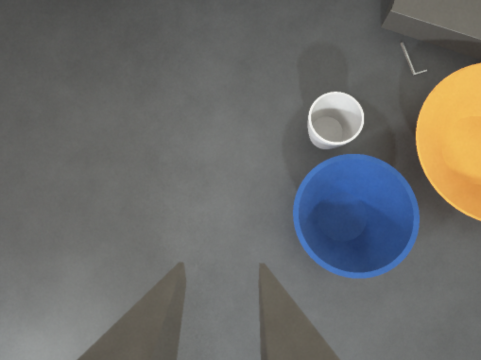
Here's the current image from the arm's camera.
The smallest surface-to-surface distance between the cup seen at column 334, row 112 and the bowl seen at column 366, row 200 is 11 mm.
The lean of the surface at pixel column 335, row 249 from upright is 28 deg.
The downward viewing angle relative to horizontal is 81 deg.
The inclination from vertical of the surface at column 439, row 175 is 49 deg.
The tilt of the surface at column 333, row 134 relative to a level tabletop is 0 deg.
